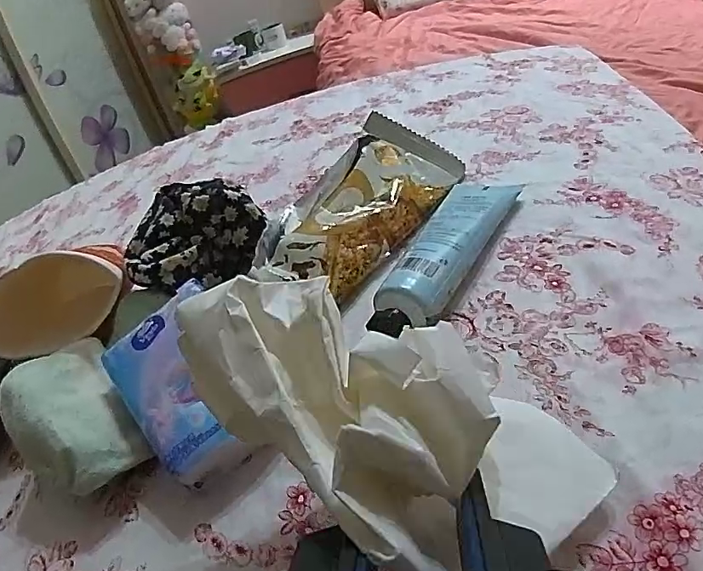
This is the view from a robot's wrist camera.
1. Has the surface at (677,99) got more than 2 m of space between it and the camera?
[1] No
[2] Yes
1
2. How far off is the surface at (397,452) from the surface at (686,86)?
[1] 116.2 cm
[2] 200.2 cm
1
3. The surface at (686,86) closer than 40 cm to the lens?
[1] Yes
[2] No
2
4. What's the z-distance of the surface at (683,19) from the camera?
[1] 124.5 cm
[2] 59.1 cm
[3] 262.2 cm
1
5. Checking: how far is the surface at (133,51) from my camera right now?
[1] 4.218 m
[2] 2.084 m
2
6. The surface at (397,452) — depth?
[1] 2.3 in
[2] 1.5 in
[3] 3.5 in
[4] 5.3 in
3
